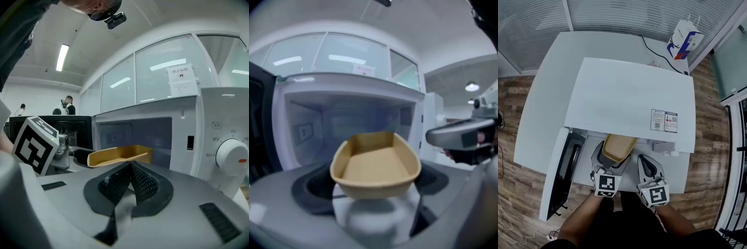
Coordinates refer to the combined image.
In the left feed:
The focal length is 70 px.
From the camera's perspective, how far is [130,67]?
3.872 ft

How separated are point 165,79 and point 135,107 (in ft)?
3.19

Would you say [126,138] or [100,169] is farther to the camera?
[126,138]

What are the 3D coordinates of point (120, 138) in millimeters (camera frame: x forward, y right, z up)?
(442, -26, -87)

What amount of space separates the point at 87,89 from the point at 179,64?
2.90m

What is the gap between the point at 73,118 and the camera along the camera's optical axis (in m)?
0.25

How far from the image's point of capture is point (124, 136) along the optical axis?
1.527 feet

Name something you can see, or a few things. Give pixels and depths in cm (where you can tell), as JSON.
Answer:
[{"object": "control panel", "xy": [230, 145]}, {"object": "empty tan food container", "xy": [118, 156], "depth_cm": 23.9}]

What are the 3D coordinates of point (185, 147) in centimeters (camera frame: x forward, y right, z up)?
(9.4, 9.9, -3.8)

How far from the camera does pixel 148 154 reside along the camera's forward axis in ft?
0.55

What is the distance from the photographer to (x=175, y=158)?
107mm

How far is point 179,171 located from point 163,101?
132mm

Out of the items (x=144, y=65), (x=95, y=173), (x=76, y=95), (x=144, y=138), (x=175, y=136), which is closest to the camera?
(x=95, y=173)

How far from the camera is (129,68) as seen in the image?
119.4cm

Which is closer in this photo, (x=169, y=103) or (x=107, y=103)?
(x=169, y=103)

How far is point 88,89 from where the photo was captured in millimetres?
2488

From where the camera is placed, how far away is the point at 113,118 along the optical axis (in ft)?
0.70

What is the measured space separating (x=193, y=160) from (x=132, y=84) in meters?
1.30
